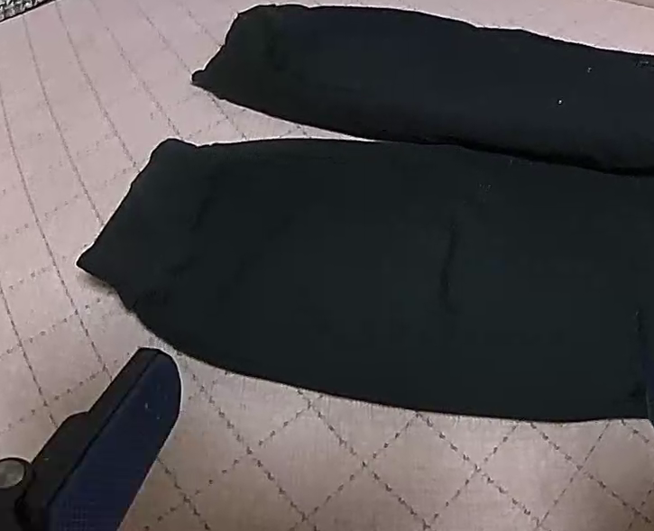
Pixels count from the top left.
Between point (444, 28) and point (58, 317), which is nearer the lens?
point (58, 317)
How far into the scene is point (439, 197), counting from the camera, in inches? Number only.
12.0
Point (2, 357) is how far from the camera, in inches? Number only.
9.1
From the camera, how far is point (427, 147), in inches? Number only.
12.9
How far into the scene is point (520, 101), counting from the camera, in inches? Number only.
13.3
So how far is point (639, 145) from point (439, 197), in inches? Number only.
5.7
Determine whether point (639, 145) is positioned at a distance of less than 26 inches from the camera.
yes
